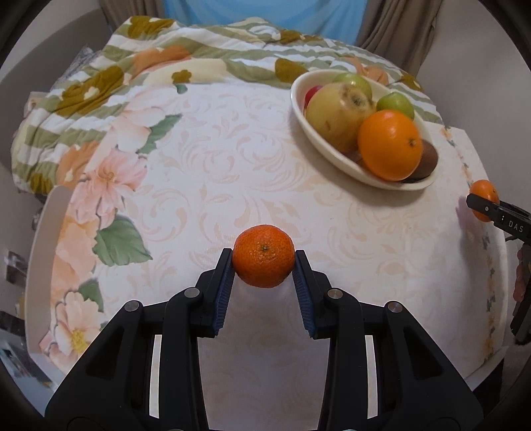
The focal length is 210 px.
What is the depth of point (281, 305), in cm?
13.8
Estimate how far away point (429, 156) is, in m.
0.152
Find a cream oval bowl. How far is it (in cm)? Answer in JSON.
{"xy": [312, 78], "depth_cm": 22.4}
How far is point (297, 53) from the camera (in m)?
0.698
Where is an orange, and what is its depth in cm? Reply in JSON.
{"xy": [264, 250], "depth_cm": 10.0}
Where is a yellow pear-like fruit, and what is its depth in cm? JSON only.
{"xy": [336, 111], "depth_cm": 15.6}
